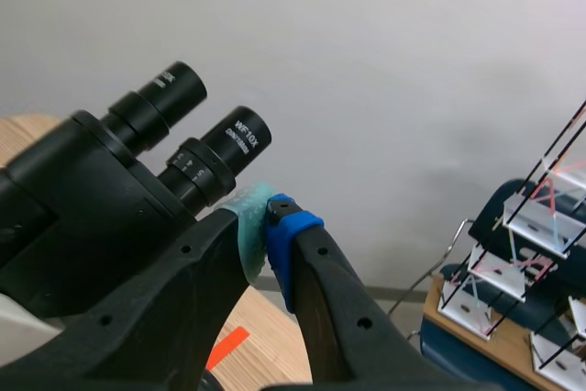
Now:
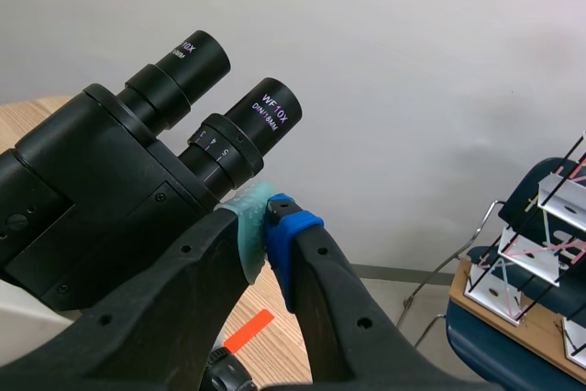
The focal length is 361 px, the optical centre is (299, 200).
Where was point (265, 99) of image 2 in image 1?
[237, 125]
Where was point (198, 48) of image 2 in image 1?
[177, 77]
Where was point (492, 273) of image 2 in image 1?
[463, 289]
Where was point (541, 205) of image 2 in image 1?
[506, 223]
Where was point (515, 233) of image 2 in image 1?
[484, 250]
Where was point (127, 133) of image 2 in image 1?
[111, 155]
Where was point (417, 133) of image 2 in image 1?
[390, 154]
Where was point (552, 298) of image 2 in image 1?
[520, 313]
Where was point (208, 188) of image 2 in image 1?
[184, 205]
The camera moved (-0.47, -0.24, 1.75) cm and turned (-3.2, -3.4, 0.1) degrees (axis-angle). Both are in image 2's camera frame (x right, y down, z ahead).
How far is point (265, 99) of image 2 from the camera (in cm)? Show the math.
In image 1: (237, 125)
Lens distortion: small
Corrected for the turn = (237, 125) rotated by (3.2, 3.4, -0.1) degrees = (258, 105)
Shift in x = 258 - 265 = -7 px, too small to triangulate
Depth ≈ 16.3 cm
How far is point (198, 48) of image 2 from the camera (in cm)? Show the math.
In image 1: (177, 77)
Lens distortion: small
Corrected for the turn = (177, 77) rotated by (3.2, 3.4, -0.1) degrees = (198, 57)
Shift in y = 57 - 48 = 9 px, too small to triangulate
Depth ≈ 17.0 cm
